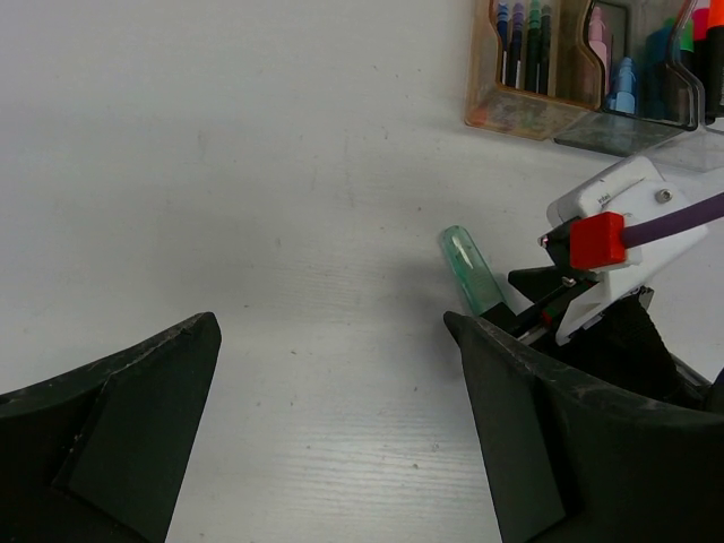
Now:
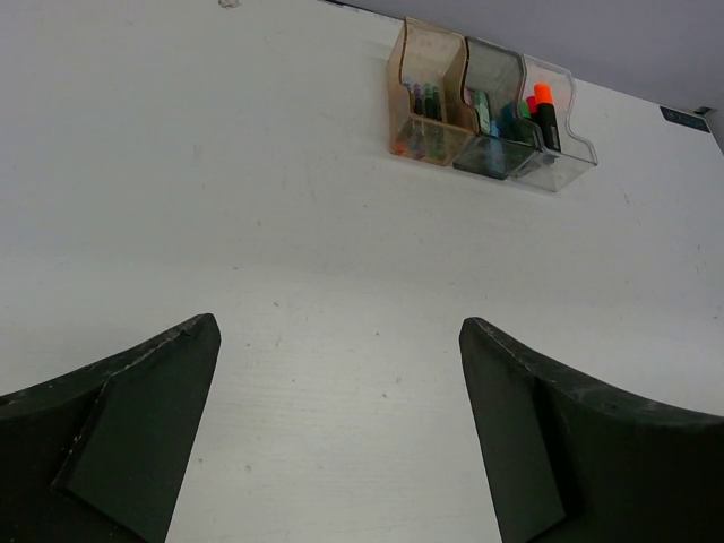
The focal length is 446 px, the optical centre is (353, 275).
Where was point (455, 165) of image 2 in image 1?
[556, 140]
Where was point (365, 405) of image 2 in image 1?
[391, 477]
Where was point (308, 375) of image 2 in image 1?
[326, 440]
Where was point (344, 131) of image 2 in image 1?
[402, 93]
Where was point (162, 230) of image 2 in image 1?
[159, 256]
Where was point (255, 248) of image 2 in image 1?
[271, 277]
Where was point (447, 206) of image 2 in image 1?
[535, 204]
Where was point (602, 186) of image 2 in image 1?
out of view
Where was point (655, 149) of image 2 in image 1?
out of view
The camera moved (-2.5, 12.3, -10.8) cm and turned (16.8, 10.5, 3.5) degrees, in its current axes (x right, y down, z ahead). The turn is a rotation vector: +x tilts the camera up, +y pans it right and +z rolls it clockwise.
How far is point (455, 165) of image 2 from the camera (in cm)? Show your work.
Same point in image 1: (556, 140)
Lens distortion: small
Corrected for the turn = (556, 140) rotated by (-16.8, -10.5, -3.5) degrees = (453, 270)
Parallax in y = 270 − 165 = 105 px
Pixels from centre = 270 − 275 = -5 px
Depth = (focal length × move down − pixels from centre × move ahead) ÷ parallax = (446 × 12.3 − (-5) × (-10.8)) ÷ 105 = (5485.8 − 54) ÷ 105 = 5431.8 ÷ 105 = 51.7 cm
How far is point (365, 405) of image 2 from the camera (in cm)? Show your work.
Same point in image 1: (391, 477)
Lens distortion: small
Corrected for the turn = (391, 477) rotated by (-16.8, -10.5, -3.5) degrees = (327, 664)
Parallax in y = 664 − 405 = 259 px
Pixels from centre = 664 − 275 = 389 px
Depth = (focal length × move down − pixels from centre × move ahead) ÷ parallax = (446 × 12.3 − 389 × (-10.8)) ÷ 259 = (5485.8 − (-4201.2)) ÷ 259 = 9687 ÷ 259 = 37.4 cm
